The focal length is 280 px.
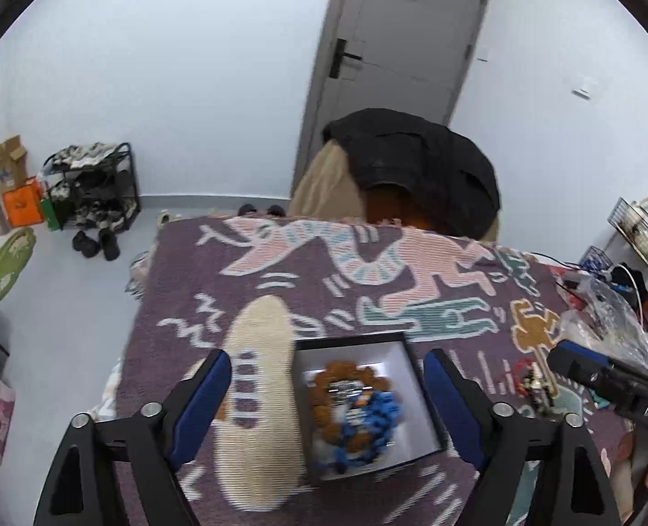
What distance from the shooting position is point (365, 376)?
247 mm

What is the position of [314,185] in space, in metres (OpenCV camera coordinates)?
(-0.022, -0.172, 0.607)

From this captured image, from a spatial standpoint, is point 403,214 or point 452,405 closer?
point 452,405

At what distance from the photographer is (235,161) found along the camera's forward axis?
151.6 centimetres

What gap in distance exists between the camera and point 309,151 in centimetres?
154.3

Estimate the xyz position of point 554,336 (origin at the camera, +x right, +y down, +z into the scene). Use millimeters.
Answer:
(409, 125, 357)

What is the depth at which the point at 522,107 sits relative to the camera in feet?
2.998

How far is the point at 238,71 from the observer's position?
3.765ft

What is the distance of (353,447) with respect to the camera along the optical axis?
0.184 metres

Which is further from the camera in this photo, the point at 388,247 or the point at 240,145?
the point at 240,145

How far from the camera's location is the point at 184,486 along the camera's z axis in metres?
0.148

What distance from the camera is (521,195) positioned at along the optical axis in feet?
3.280

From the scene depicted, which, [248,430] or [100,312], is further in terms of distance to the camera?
[100,312]

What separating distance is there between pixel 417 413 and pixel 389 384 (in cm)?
4.8

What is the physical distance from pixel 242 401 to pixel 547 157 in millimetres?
1308

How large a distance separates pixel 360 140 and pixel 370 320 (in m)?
0.396

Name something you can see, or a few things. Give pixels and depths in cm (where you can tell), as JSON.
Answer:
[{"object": "shoe rack", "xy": [92, 187], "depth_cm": 117.1}, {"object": "black garment", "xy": [419, 168], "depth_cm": 58.6}, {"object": "blue bead bracelet", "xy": [380, 417]}, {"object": "brown bead bracelet", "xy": [337, 370]}, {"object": "black open box", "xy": [406, 359], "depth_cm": 23.5}, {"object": "patterned purple cloth", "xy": [278, 250], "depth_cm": 37.5}]

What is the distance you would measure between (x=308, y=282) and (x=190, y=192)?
1564 mm
